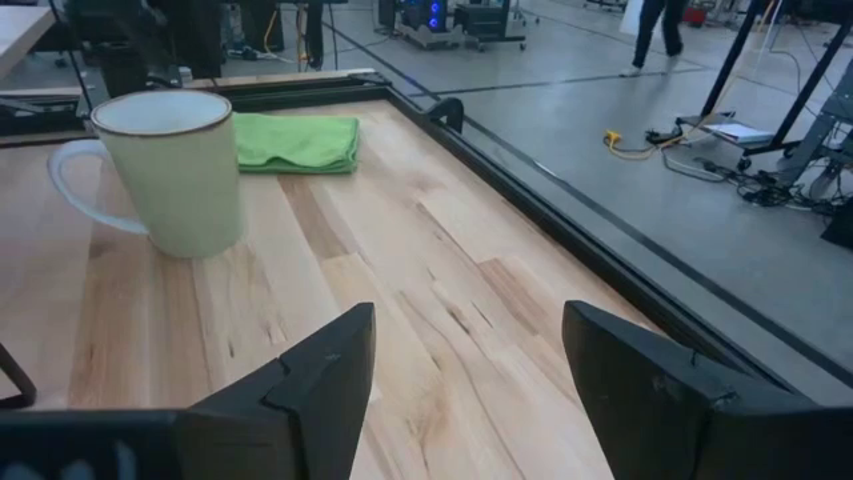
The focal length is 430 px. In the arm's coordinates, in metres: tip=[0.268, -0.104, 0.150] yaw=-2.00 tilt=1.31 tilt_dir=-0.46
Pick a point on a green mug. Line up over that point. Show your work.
Green mug: at (155, 135)
Spot straight below the gripper: below the picture
Gap right in the picture ≈ -0.194 m
Gap up in the picture ≈ 0.207 m
Picture right, in the arm's axes = (cos(yaw), sin(yaw)) = (cos(-2.00), sin(-2.00)) = (-0.416, -0.909)
Picture up, in the arm's axes = (-sin(yaw), cos(yaw)) = (0.909, -0.416)
Move = gap right · picture right + gap up · picture up = -0.194 · (-0.416, -0.909) + 0.207 · (0.909, -0.416) = (0.269, 0.090) m
Target = tip + move = (0.268, -0.104) + (0.269, 0.090) = (0.537, -0.014) m
Distance to move = √(0.269² + 0.090²) = 0.284 m
Lined up already (within 0.02 m)? 0.284 ≥ 0.02, so no
